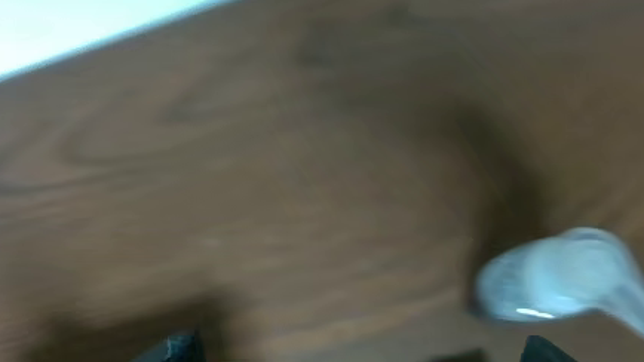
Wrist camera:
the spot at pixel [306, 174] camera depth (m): 0.42
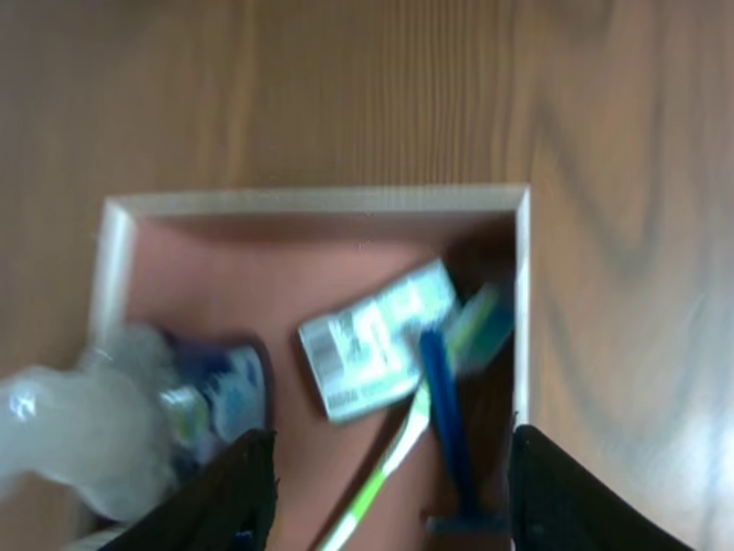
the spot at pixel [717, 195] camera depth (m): 0.25
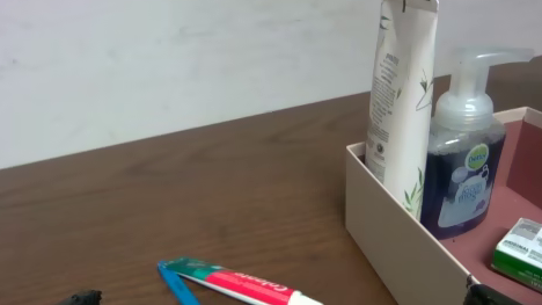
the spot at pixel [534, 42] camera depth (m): 0.74
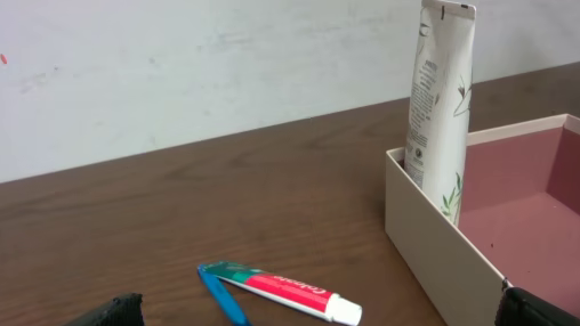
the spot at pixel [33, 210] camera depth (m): 0.49
